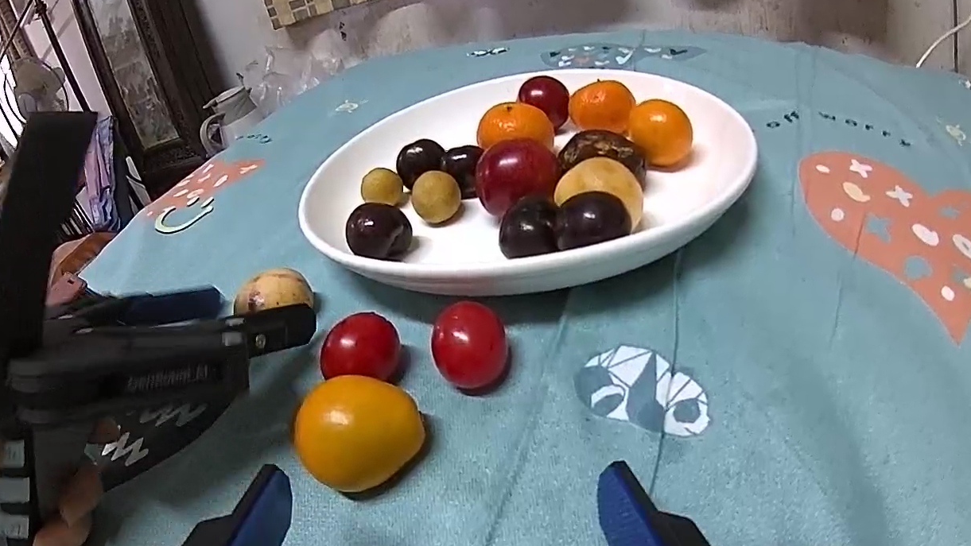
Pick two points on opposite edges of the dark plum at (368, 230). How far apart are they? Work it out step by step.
Physical size: about 3.1 cm
Edge pixels: (345, 230), (412, 230)
Size in the image = 412 - 345 = 67 px
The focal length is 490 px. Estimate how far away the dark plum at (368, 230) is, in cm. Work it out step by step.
Distance = focal length * physical size / size in the image = 490 * 3.1 / 67 = 22.7 cm
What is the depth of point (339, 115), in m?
0.475
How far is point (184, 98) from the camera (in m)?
1.209
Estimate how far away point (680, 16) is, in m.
0.737
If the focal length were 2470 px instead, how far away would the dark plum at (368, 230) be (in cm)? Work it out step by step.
Distance = focal length * physical size / size in the image = 2470 * 3.1 / 67 = 114.3 cm
